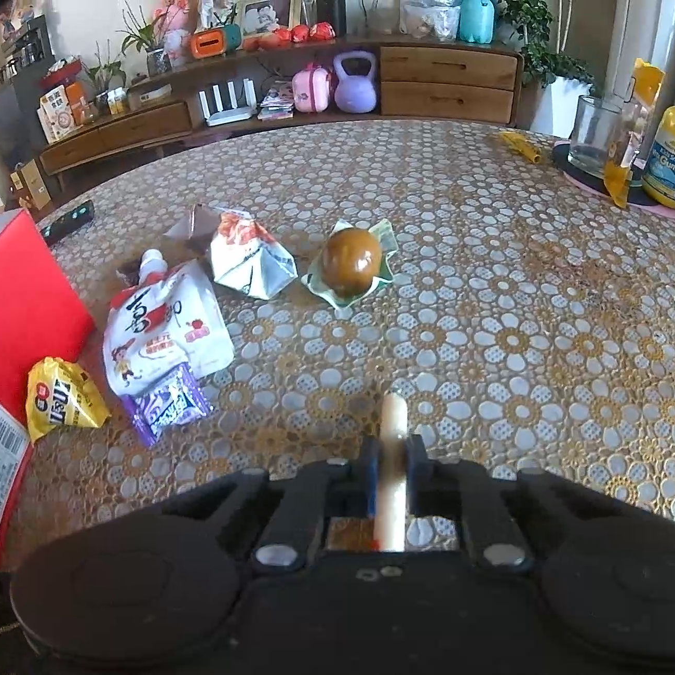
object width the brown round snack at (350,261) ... 34 mm.
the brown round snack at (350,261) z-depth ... 214 mm.
